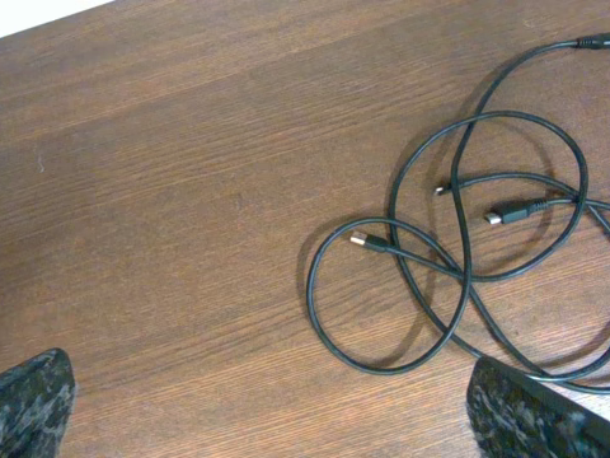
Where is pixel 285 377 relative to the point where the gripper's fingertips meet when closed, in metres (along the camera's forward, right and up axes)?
(0.254, -0.010, -0.092)

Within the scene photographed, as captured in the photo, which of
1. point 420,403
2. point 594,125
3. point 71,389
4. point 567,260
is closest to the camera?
point 71,389

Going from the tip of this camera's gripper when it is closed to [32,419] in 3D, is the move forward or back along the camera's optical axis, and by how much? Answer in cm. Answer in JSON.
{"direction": "back", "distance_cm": 2.0}

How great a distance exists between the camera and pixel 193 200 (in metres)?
0.397

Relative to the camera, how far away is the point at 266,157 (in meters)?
0.407

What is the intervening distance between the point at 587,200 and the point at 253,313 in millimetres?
312

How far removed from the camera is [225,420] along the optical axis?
341 mm

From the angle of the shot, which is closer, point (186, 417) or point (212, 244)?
point (186, 417)

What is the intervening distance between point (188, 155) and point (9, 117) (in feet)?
0.707

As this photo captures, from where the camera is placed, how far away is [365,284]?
14.50 inches

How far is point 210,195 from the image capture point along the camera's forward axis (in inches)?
15.68

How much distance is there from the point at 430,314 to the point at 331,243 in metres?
0.104

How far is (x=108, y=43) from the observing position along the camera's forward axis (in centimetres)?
45.4

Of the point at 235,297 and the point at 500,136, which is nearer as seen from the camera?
the point at 235,297

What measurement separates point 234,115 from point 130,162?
0.117 meters

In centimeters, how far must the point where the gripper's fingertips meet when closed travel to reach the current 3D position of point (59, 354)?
4.8

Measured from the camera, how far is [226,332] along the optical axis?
36.1 cm

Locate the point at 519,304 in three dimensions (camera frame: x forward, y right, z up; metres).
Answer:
(0.359, 0.180, -0.064)

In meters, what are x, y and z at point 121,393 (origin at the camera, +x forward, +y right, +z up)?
(0.350, -0.161, -0.144)

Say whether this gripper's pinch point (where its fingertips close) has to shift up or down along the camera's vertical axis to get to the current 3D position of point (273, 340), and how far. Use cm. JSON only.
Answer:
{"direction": "down", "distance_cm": 6.3}

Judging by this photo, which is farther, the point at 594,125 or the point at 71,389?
the point at 594,125

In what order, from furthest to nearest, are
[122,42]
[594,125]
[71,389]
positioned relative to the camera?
[122,42]
[594,125]
[71,389]

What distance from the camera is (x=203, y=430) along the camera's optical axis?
13.35 inches

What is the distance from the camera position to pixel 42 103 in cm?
43.6

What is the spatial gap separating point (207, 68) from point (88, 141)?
0.149 m

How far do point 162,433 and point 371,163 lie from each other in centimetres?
30.5

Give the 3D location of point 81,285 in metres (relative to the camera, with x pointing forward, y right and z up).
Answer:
(0.378, -0.212, -0.054)
